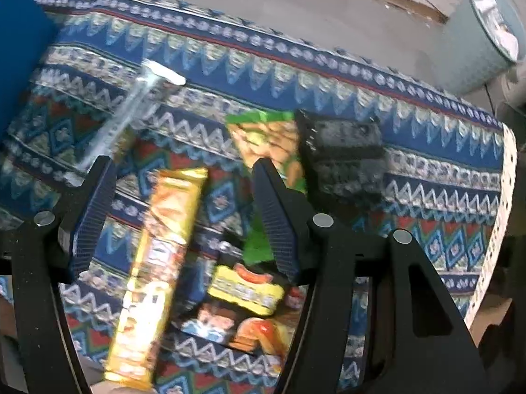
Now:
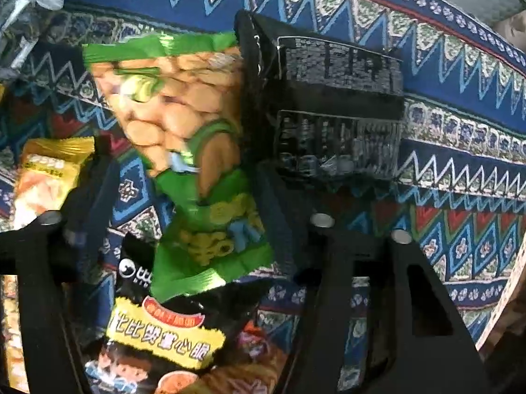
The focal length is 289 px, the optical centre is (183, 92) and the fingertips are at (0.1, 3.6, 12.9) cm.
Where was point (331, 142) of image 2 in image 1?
[348, 176]
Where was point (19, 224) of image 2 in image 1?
[151, 226]
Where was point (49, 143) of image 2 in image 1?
[172, 171]
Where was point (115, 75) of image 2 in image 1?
[242, 131]
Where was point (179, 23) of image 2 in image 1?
[257, 102]
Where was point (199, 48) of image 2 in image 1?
[277, 119]
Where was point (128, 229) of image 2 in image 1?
[221, 227]
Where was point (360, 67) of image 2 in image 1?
[358, 133]
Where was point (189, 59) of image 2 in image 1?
[274, 125]
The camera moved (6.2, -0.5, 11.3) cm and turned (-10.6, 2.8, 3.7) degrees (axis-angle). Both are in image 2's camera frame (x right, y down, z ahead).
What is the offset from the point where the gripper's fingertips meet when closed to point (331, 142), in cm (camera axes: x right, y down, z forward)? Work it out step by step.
Same point in image 1: (348, 176)
Lens distortion: too large to triangulate
Depth by eye ≈ 11.9 cm
Right of the camera ≈ 6.8 cm
Down from the camera ≈ 2.3 cm
From the fingertips = (right, down, depth) - fingertips = (6.8, 2.3, 11.9) - (0.1, 3.6, 12.9) = (6.7, -1.3, -1.0) cm
Between the fingers? no
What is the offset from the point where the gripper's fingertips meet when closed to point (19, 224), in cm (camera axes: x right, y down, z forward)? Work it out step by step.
Same point in image 1: (151, 226)
Lens distortion: too large to triangulate
Depth by eye ≈ 13.3 cm
Right of the camera ≈ -9.3 cm
Down from the camera ≈ 7.6 cm
From the fingertips = (right, down, depth) - fingertips = (-9.3, 7.6, 13.3) - (0.1, 3.6, 12.9) = (-9.4, 4.0, 0.4) cm
Between the fingers? no
